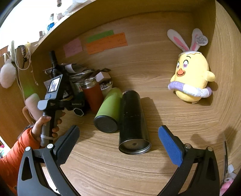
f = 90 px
Input: The spot at column 162, row 35 vs the spot at column 128, row 162, which is nearer the lens?
Output: The spot at column 128, row 162.
Input: Depth order question: does the spot at column 103, row 62 come after the spot at column 178, row 66 going away from the camera? (yes/no)
Output: Yes.
Input: How far back from the lens is the wooden desk at column 135, row 165? Roughly is fine. Don't use digits.
Output: Six inches.
Input: Not the pixel distance, the real one: how far is the wooden desk at column 135, row 165 from the spot at column 162, row 35? Roughly is fine. Don't use digits.
Output: Seventeen inches.
Input: How far does the camera sit from the spot at column 187, row 120? Roughly is fine. Don't use digits.
Output: Eight inches.
